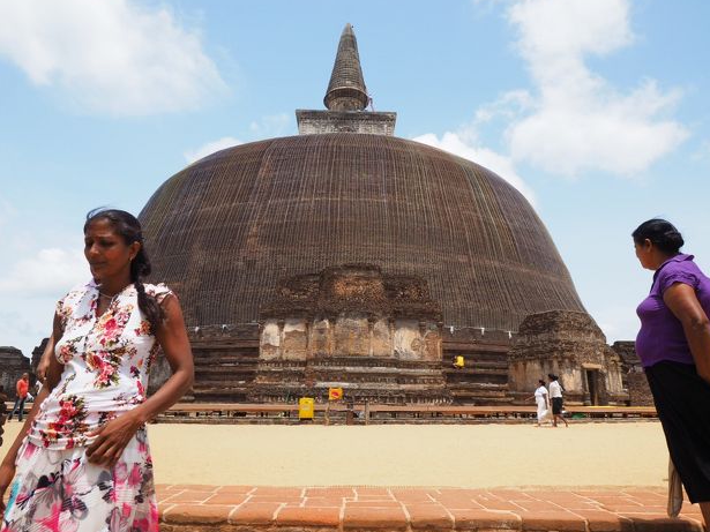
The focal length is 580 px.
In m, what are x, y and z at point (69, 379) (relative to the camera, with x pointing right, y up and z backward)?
(-0.93, -0.37, -1.88)

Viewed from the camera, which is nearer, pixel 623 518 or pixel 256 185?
pixel 623 518

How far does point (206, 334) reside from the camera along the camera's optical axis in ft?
83.7

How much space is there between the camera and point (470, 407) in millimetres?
15653

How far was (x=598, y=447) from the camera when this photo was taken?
29.8 feet

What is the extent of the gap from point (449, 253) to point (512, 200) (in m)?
7.81

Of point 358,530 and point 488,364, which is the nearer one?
point 358,530

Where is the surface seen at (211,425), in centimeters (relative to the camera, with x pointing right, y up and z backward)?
(-363, -404, -1463)

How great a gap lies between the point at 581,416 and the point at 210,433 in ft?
37.6

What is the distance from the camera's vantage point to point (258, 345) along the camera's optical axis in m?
23.4

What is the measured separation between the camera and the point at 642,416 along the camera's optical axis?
58.3 ft

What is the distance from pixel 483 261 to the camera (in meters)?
28.3

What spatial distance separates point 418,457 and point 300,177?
23537 millimetres

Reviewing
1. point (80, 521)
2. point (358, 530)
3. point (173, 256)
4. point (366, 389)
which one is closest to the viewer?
point (80, 521)

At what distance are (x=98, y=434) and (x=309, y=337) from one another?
17.7m

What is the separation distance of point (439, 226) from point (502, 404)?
10.0 metres

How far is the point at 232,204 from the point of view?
29294 millimetres

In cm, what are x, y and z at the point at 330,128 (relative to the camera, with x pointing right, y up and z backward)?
(-177, 1002, -4215)

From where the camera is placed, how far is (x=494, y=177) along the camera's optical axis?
34127mm

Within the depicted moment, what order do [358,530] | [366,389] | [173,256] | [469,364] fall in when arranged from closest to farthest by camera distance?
[358,530] < [366,389] < [469,364] < [173,256]

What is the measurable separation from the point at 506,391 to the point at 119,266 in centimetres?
2185

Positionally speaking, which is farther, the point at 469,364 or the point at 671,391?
the point at 469,364

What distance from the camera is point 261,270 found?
26613mm
